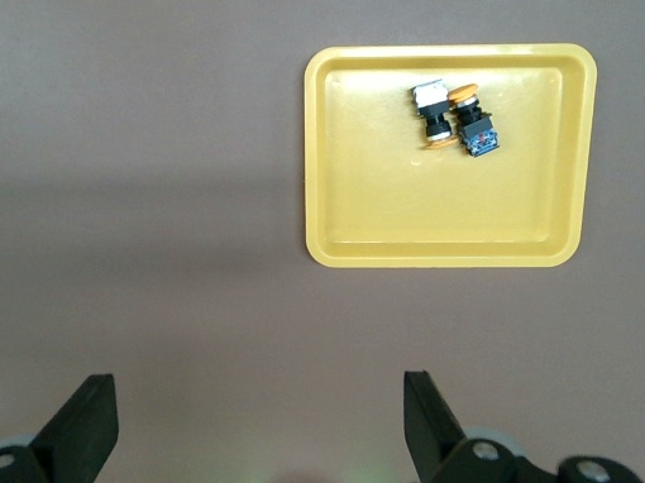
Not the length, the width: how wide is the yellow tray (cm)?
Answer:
~33.1 centimetres.
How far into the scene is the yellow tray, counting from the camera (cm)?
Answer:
~61.7 centimetres.
